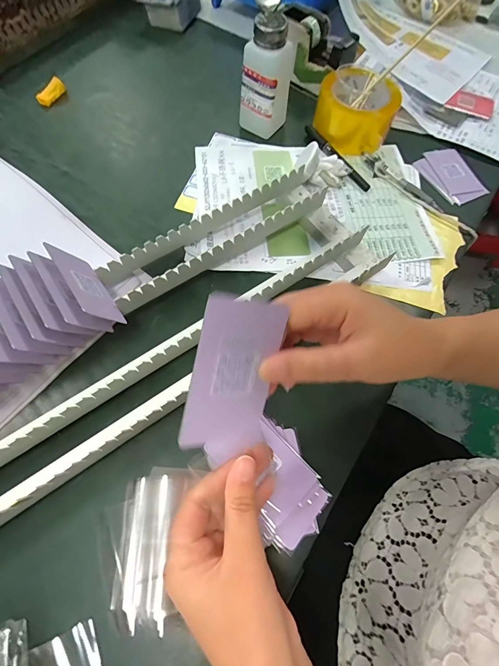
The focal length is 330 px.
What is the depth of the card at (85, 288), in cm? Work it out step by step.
Edge pixels: (44, 243), (125, 323)
Actual size: about 10.5 cm
Apparent size = sqrt((125 - 44)^2 + (323 - 243)^2) = 114 px
Distance from the camera = focal length * actual size / apparent size = 330 * 10.5 / 114 = 30.4 cm
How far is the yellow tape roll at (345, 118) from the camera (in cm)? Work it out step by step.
Edge pixels: (370, 71), (339, 154)
Actual size: about 12.5 cm
Apparent size = sqrt((370 - 339)^2 + (154 - 71)^2) = 89 px
Distance from the camera = focal length * actual size / apparent size = 330 * 12.5 / 89 = 46.3 cm
